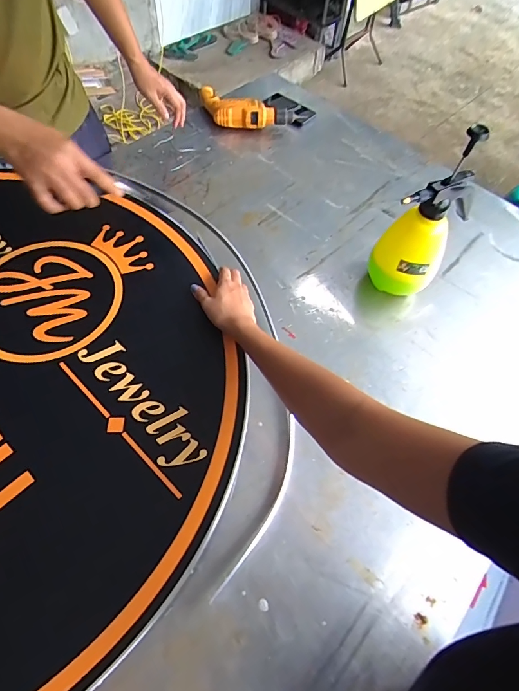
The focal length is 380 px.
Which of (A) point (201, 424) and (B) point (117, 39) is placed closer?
(A) point (201, 424)

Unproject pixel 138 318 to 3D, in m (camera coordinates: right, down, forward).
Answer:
(-0.192, -0.043, 0.609)

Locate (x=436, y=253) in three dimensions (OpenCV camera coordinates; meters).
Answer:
(0.361, -0.187, 0.779)

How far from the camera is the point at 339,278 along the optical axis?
906 mm

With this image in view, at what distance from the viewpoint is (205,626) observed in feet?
1.783

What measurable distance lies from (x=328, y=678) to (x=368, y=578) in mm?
139

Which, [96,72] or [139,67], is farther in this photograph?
[96,72]

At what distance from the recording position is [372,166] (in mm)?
1150

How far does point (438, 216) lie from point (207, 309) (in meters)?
0.488

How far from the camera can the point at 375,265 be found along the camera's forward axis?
0.858 m

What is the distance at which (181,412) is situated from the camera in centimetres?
53.7

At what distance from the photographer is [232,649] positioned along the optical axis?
1.754 ft

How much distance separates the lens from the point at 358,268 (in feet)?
3.028

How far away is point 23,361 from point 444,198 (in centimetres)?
75.4

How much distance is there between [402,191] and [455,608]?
3.292ft

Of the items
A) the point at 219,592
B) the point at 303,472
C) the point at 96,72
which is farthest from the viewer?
the point at 96,72

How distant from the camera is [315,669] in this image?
530mm

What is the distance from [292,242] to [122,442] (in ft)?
2.155

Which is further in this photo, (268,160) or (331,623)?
(268,160)

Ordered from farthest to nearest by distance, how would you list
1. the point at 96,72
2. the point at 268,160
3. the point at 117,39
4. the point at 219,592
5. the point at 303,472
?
the point at 96,72, the point at 268,160, the point at 117,39, the point at 303,472, the point at 219,592

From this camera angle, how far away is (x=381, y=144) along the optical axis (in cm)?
121.5

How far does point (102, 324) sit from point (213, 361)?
186 millimetres

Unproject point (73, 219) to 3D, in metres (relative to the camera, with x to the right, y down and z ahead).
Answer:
(-0.343, -0.233, 0.706)
